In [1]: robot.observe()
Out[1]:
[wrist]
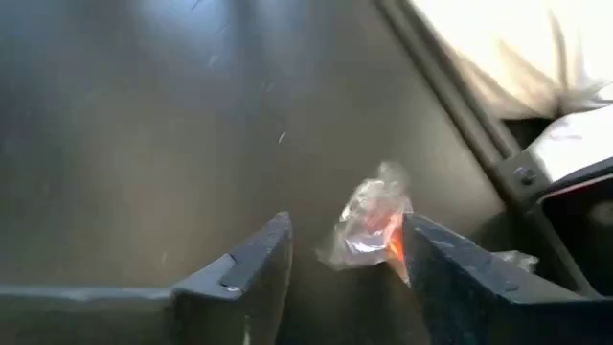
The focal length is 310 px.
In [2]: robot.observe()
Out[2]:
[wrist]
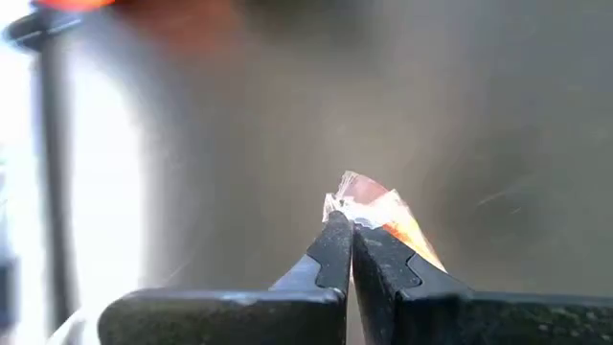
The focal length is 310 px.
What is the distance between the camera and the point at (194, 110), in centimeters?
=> 31.3 cm
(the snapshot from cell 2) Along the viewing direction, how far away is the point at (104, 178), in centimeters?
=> 36.7 cm
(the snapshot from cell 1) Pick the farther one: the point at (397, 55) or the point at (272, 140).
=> the point at (397, 55)
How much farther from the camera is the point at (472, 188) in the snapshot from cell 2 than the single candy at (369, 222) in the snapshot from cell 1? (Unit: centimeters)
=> 9.9 cm
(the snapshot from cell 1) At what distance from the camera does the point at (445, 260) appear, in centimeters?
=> 7.1 cm
